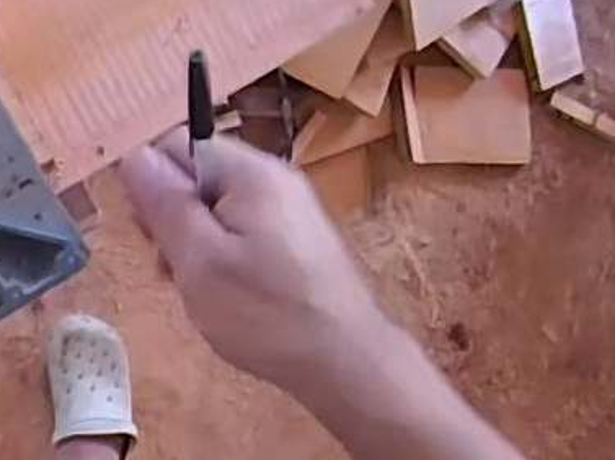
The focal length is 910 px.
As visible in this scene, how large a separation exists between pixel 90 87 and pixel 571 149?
3.745 ft

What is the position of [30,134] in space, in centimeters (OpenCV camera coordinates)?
(-13.1, -4.5, 41.5)

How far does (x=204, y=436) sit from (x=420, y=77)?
2.019 feet

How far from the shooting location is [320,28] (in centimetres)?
51.5

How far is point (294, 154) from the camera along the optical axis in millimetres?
1330

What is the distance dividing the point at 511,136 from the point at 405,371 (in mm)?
1110

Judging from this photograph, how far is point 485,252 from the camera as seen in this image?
145.1 centimetres

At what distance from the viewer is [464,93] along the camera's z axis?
1.397m

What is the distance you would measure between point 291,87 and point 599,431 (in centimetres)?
73.5

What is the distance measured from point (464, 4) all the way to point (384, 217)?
0.338 m

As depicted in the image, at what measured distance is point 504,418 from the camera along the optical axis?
1476 millimetres

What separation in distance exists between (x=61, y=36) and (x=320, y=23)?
5.75 inches

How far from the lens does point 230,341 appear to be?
1.197 feet

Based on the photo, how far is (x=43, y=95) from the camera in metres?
0.468

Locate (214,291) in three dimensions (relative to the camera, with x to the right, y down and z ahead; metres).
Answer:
(-0.037, 0.024, 0.359)

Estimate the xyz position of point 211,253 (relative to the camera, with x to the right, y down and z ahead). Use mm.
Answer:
(-38, 9, 357)

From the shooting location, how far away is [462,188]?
4.732ft

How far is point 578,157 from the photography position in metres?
1.488
